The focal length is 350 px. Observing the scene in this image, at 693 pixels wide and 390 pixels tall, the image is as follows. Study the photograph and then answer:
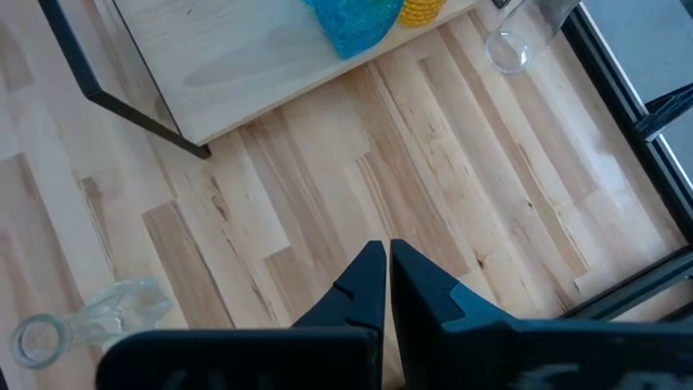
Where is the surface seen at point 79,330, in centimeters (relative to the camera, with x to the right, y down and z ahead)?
(-28.6, 14.1, 36.1)

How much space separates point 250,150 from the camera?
1.297ft

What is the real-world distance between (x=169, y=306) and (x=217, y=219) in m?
0.10

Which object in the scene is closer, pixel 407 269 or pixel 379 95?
pixel 407 269

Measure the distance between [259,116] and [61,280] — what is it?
0.27m

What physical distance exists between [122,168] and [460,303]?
16.76 inches

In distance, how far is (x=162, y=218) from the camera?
38.1 cm

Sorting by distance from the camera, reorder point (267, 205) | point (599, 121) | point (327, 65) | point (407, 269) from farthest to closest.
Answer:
point (599, 121) → point (267, 205) → point (327, 65) → point (407, 269)

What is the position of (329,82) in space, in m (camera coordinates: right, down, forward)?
(-0.029, -0.131, 0.410)

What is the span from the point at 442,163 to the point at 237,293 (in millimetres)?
268

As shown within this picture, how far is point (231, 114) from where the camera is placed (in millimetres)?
353

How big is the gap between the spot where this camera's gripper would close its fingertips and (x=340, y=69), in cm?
29.8

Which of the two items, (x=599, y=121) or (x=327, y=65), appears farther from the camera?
(x=599, y=121)

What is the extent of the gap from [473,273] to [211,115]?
32.5cm

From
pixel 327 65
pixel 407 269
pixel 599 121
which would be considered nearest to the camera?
pixel 407 269

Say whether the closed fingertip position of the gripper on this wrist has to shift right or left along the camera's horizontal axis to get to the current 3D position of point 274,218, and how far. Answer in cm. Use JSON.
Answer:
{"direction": "left", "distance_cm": 9.8}

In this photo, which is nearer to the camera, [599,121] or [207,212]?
[207,212]

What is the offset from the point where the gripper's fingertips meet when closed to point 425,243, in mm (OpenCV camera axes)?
(68, 35, 282)

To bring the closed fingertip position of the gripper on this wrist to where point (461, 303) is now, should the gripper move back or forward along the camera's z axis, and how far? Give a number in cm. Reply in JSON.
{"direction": "back", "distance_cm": 4.3}

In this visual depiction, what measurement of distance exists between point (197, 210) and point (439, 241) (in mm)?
269

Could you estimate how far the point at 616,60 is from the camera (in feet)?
1.38

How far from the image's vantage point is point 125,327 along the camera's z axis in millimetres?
360

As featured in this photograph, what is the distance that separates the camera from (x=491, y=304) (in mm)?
66

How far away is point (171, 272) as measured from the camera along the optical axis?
374mm

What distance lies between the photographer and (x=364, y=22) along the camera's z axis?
290 millimetres

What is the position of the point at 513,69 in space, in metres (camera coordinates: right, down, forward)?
(0.192, -0.151, 0.420)

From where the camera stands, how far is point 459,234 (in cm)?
39.4
